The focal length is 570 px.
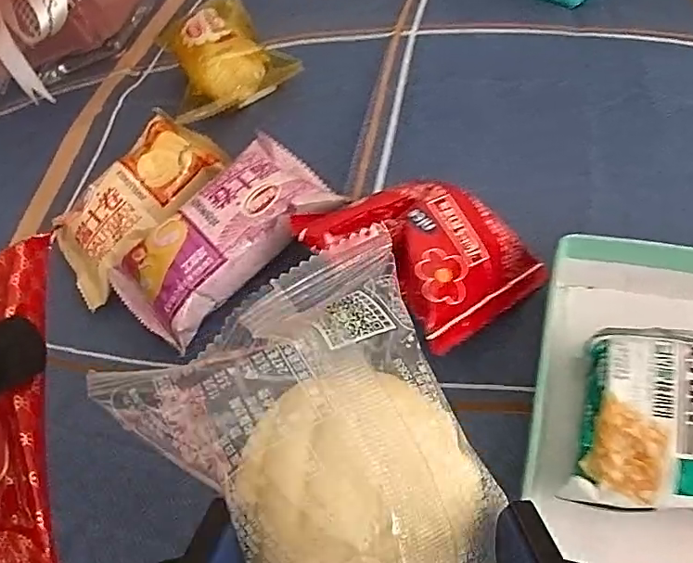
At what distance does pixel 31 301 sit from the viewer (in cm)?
15.5

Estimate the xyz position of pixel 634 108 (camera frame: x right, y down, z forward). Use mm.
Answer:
(148, -95, 263)

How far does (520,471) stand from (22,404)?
0.16m

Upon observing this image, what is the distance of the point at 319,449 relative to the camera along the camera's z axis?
0.11 metres

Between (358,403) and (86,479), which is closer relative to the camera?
(358,403)

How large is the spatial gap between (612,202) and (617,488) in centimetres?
13.6

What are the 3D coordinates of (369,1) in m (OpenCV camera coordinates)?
(0.015, -0.199, 0.369)

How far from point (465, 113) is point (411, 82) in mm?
41

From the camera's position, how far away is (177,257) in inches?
9.13

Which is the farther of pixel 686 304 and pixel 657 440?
pixel 686 304

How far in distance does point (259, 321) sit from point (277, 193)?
0.384 ft

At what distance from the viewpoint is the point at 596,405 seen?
0.550 feet

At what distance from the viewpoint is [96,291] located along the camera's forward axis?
268 millimetres

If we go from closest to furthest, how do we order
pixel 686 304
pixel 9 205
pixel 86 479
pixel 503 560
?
pixel 503 560 < pixel 686 304 < pixel 86 479 < pixel 9 205

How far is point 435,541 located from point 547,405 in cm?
10.3

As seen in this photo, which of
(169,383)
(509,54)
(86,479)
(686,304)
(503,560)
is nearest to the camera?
(503,560)

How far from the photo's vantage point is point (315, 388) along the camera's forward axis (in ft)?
0.39

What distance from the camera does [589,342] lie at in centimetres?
18.6

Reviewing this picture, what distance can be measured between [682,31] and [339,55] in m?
0.22

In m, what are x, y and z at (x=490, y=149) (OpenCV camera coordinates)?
(0.069, -0.065, 0.267)

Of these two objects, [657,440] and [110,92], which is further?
[110,92]

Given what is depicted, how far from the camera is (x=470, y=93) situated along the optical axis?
0.29 meters

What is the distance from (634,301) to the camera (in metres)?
0.20
